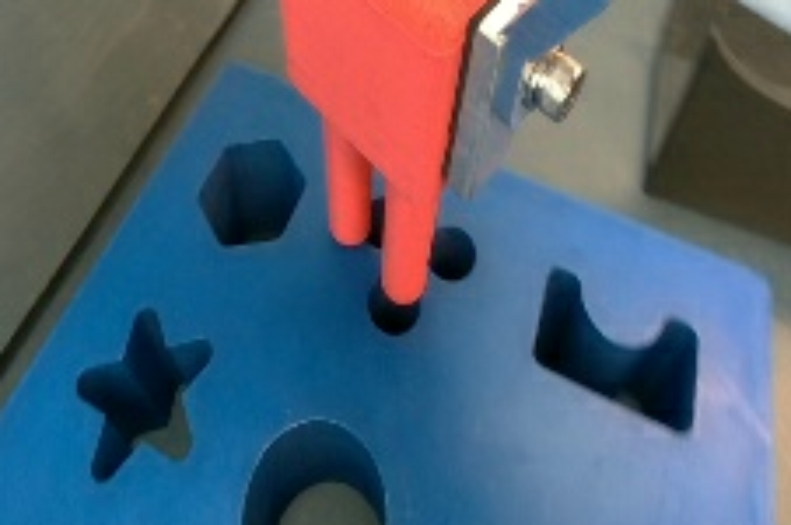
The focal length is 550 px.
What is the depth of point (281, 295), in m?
0.198
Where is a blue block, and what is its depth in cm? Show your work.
Pixel: (572, 428)
Edges: (43, 351), (768, 351)
Apparent size = 768 − 43 = 725 px
True size ≈ 24.6 cm
Depth = focal length × true size ÷ apparent size = 550 × 24.6 ÷ 725 = 18.7 cm
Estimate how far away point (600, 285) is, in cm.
19.4
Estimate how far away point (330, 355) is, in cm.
18.6
